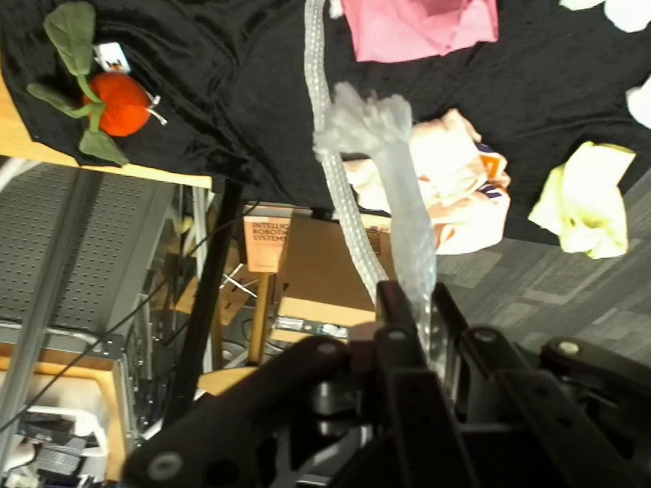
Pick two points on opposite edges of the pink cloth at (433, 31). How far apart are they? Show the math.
True size ≈ 15.8 cm
Edges: (351, 31), (497, 31)
Size in the image = 497 - 351 = 146 px
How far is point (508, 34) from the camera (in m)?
0.572
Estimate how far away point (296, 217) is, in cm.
131.6
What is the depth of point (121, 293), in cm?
133.8
